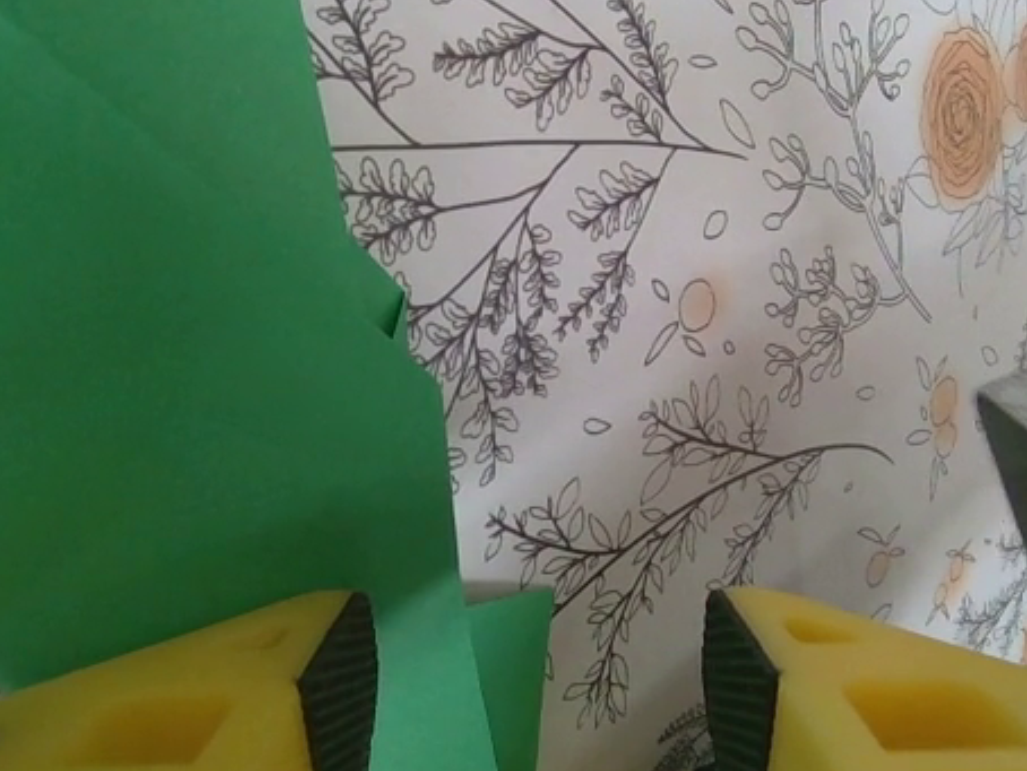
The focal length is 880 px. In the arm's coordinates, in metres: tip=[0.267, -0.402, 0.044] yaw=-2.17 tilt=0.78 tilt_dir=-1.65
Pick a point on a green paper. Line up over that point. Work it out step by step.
Green paper: at (100, 405)
Going straight down, the gripper lands at: (464, 587)
Offset right in the picture ≈ -0.039 m
Offset up in the picture ≈ 0.028 m
Picture right, in the arm's axes = (cos(yaw), sin(yaw)) = (cos(-2.17), sin(-2.17)) = (-0.564, -0.826)
Picture up, in the arm's axes = (-sin(yaw), cos(yaw)) = (0.826, -0.564)
Move = offset right × picture right + offset up × picture up = -0.039 × (-0.564, -0.826) + 0.028 × (0.826, -0.564) = (0.045, 0.016) m
Goal = tip + move = (0.267, -0.402) + (0.045, 0.016) = (0.312, -0.386) m
Length of the move = √(0.045² + 0.016²) = 0.048 m
Lined up already (within 0.02 m)? 0.048 ≥ 0.02, so no
